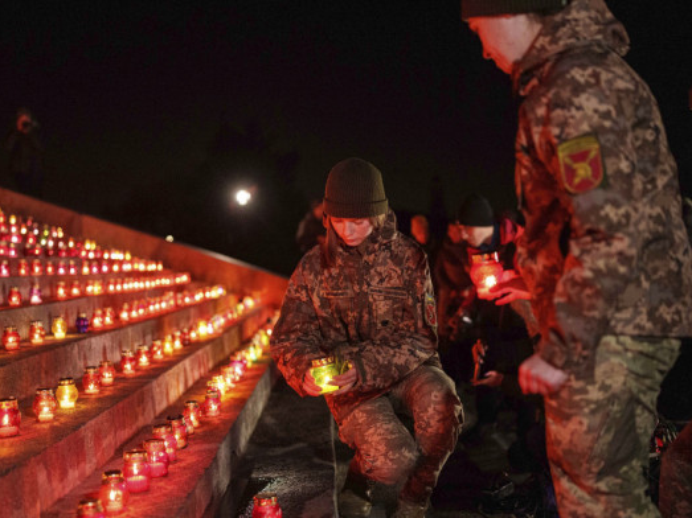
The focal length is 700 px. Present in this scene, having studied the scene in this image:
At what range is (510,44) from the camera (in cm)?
255

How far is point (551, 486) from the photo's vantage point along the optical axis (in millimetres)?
4190

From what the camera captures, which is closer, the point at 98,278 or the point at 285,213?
the point at 98,278

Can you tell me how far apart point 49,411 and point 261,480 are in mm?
1349

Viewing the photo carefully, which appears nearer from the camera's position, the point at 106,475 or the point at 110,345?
the point at 106,475

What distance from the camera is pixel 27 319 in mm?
4940

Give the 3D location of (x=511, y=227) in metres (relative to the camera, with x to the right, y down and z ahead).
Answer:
(1.51, -0.28, 6.45)

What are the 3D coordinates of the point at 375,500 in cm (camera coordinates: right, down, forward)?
(19, 159, 462)

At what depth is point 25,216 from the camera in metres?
9.79

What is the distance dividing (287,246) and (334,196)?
28108mm

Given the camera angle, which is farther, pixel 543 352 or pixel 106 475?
pixel 106 475

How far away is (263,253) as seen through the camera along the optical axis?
97.2 ft

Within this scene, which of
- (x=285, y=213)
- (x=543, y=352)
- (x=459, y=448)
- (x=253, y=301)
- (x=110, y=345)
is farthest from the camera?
(x=285, y=213)

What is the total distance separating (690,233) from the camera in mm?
6977

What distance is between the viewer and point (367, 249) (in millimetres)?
3981

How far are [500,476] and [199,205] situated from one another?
31674 mm

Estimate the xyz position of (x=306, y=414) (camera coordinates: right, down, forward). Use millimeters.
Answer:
(-317, 1240, 5588)

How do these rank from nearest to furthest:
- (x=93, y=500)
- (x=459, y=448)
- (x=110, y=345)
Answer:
(x=93, y=500) < (x=110, y=345) < (x=459, y=448)

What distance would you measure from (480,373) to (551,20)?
3.81m

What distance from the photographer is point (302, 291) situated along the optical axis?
4062 mm

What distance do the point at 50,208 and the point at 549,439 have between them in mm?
9201

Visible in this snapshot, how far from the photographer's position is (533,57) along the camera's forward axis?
2.49 m

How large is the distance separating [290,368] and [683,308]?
205 centimetres
